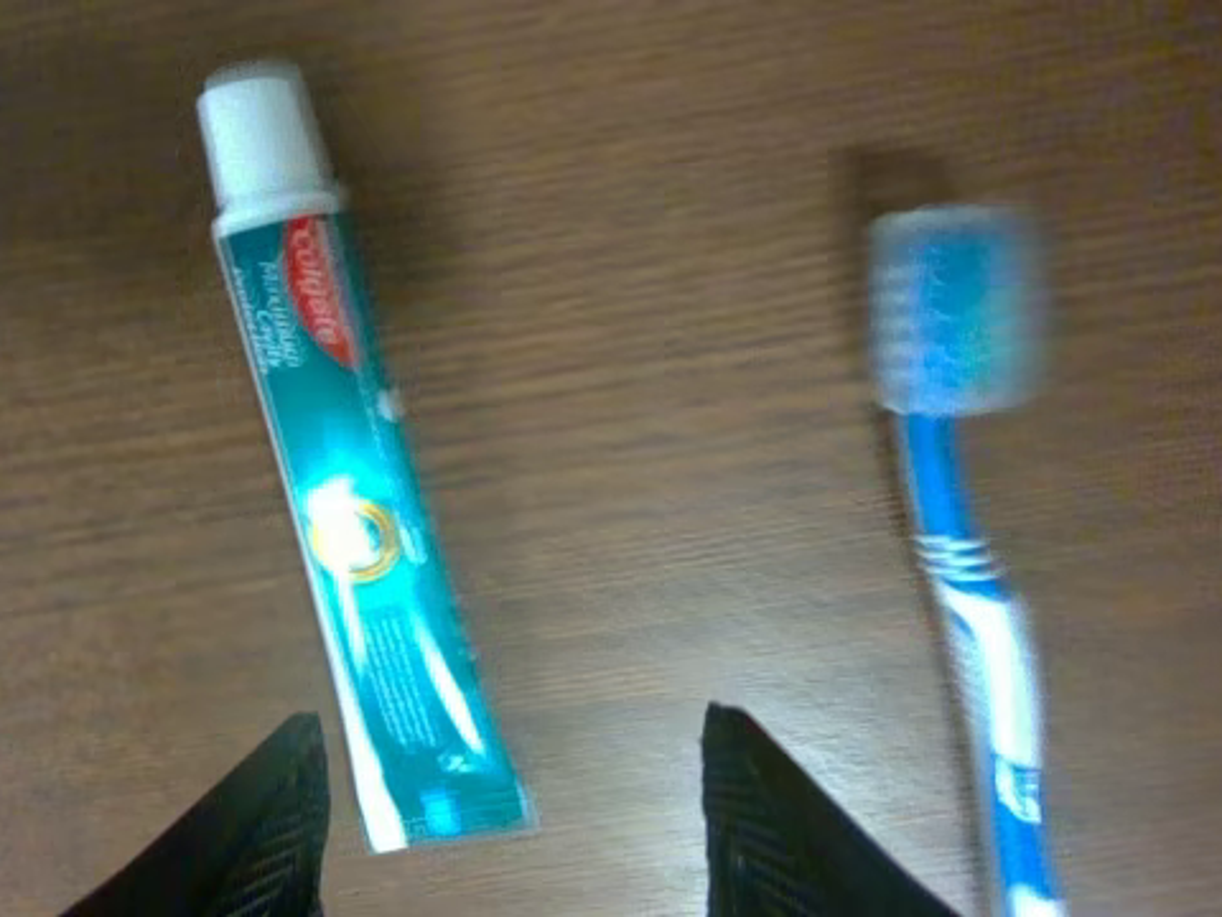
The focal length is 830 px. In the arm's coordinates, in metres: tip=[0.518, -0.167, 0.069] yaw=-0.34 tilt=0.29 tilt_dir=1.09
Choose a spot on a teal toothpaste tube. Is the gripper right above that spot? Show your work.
Teal toothpaste tube: at (436, 780)
Going straight down, the gripper lands at: (479, 577)
Error right in the picture ≈ -0.008 m
Error up in the picture ≈ -0.035 m
Picture right, in the arm's axes = (cos(yaw), sin(yaw)) = (cos(-0.34), sin(-0.34)) = (0.943, -0.333)
Picture up, in the arm's axes = (-sin(yaw), cos(yaw)) = (0.333, 0.943)
Move = error right · picture right + error up · picture up = -0.008 · (0.943, -0.333) + (-0.035) · (0.333, 0.943) = (-0.019, -0.030) m
New position = tip + move = (0.518, -0.167) + (-0.019, -0.030) = (0.499, -0.197) m
Distance to move = √((-0.019)² + (-0.030)²) = 0.036 m
Lined up (within 0.02 m)? 0.036 ≥ 0.02, so no
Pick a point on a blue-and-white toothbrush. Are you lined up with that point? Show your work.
Blue-and-white toothbrush: at (950, 258)
Going straight down, the gripper lands at: (479, 577)
Error right in the picture ≈ 0.083 m
Error up in the picture ≈ 0.062 m
Picture right, in the arm's axes = (cos(yaw), sin(yaw)) = (cos(-0.34), sin(-0.34)) = (0.943, -0.333)
Picture up, in the arm's axes = (-sin(yaw), cos(yaw)) = (0.333, 0.943)
Move = error right · picture right + error up · picture up = 0.083 · (0.943, -0.333) + 0.062 · (0.333, 0.943) = (0.099, 0.031) m
New position = tip + move = (0.518, -0.167) + (0.099, 0.031) = (0.617, -0.136) m
Distance to move = √(0.099² + 0.031²) = 0.104 m
Lined up (within 0.02 m)? 0.104 ≥ 0.02, so no
